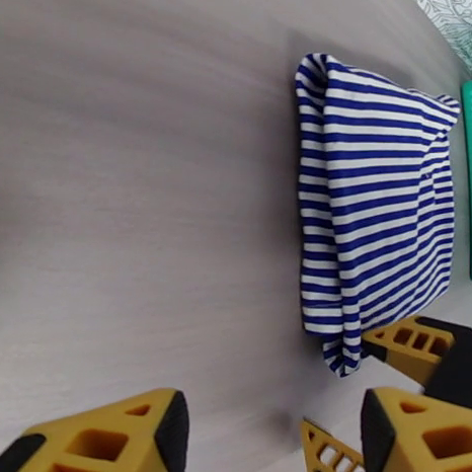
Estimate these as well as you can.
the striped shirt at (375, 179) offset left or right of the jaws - Right by 68 millimetres
